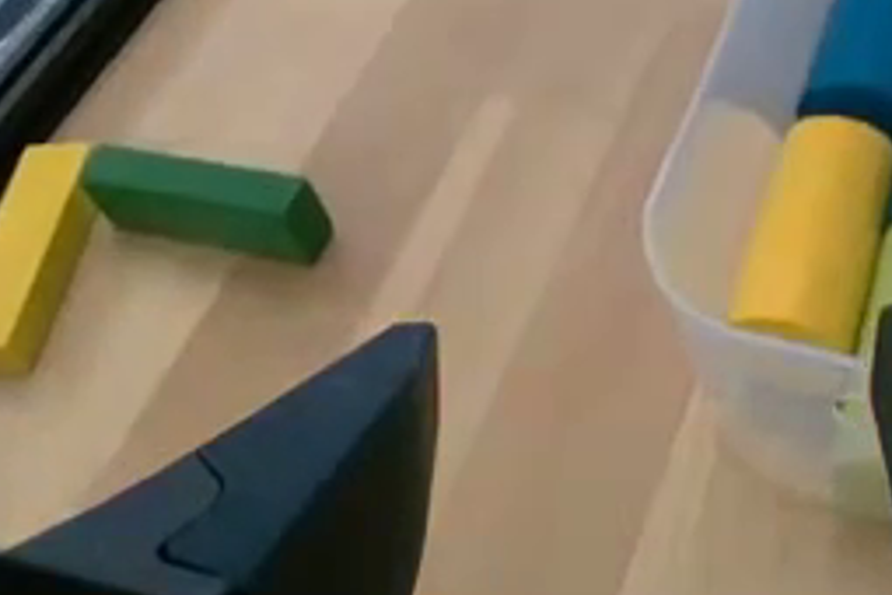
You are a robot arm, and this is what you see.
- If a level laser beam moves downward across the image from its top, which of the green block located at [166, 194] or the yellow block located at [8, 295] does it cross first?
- the green block
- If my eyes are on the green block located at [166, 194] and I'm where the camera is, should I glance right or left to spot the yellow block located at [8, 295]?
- left
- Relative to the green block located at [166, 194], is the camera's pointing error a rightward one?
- yes
